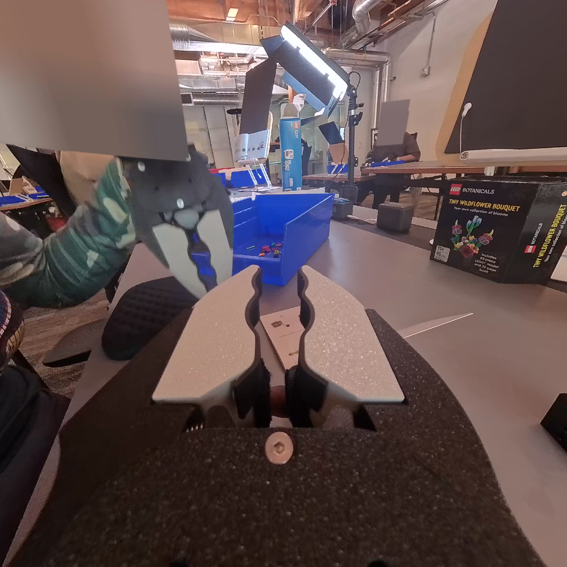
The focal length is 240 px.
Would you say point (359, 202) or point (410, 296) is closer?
point (410, 296)

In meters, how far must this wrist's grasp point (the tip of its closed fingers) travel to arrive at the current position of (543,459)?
0.21

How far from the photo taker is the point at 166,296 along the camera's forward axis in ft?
1.15

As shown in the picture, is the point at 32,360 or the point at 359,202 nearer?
the point at 32,360

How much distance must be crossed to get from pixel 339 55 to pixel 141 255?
571.0 centimetres

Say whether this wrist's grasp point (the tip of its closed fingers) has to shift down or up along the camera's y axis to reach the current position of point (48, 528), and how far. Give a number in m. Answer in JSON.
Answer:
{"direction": "down", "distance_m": 0.052}

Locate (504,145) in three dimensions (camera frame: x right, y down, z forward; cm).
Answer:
(34.8, -21.6, 37.4)

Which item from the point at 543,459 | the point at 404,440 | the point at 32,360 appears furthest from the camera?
the point at 32,360

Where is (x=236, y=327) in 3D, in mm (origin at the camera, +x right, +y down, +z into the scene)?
(-17, 16, 85)

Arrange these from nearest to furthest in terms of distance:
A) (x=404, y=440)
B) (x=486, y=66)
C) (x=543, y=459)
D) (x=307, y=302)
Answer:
(x=404, y=440) → (x=307, y=302) → (x=543, y=459) → (x=486, y=66)

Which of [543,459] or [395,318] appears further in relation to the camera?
[395,318]

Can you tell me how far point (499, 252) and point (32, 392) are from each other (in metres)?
0.57

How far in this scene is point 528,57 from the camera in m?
0.35

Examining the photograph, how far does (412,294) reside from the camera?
0.33m

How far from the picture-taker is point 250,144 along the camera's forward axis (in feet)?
4.22

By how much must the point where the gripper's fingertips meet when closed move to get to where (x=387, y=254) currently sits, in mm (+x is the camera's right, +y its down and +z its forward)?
(207, -50, 326)

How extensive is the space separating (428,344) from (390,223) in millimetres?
419

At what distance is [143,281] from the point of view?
44.8 centimetres

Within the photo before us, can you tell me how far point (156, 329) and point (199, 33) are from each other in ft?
16.70

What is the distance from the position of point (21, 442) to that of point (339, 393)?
29.0cm

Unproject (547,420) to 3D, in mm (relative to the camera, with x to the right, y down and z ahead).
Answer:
(181, 94, 163)

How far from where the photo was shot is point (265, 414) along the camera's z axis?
19.1cm

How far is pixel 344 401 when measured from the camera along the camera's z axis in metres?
0.06

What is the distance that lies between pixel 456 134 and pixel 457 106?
0.05 metres

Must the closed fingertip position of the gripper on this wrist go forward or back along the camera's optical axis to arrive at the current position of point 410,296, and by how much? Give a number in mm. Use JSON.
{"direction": "forward", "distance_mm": 185}

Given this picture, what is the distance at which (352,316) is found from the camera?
0.300 ft

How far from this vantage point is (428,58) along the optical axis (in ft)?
13.48
